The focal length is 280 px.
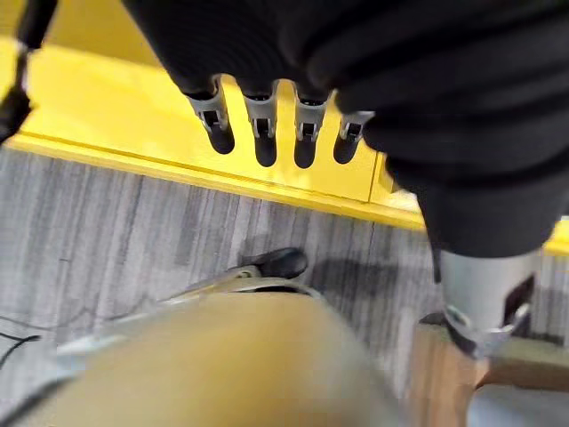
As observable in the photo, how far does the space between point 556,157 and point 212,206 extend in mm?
601

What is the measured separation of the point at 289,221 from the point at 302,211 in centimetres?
3.7

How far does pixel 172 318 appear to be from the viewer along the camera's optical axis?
148 millimetres

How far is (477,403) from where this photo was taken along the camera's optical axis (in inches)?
16.65

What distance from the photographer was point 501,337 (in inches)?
3.85

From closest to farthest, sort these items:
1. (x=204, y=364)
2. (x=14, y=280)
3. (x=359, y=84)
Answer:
(x=359, y=84), (x=204, y=364), (x=14, y=280)

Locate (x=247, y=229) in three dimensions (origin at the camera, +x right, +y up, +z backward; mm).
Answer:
(-94, 4, -607)

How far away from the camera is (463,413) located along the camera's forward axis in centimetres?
45.0

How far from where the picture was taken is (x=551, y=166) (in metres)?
0.052

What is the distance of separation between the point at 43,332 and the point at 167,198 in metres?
0.393

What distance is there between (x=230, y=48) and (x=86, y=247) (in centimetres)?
69.7

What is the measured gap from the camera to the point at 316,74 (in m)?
0.062

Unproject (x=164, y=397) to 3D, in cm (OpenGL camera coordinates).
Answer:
(-4.7, -6.2, -10.5)

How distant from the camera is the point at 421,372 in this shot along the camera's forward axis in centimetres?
57.6

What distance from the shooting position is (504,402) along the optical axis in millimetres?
382

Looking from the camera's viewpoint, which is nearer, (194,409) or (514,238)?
(514,238)

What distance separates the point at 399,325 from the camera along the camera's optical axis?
588 millimetres

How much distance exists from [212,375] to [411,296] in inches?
22.06

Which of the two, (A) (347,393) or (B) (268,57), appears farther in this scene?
(A) (347,393)

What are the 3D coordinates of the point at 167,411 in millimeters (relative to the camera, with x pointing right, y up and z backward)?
(-44, -64, -100)

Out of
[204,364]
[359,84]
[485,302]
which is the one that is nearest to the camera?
[359,84]

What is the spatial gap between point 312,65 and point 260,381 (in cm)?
11.4

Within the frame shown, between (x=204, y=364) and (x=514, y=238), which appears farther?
(x=204, y=364)
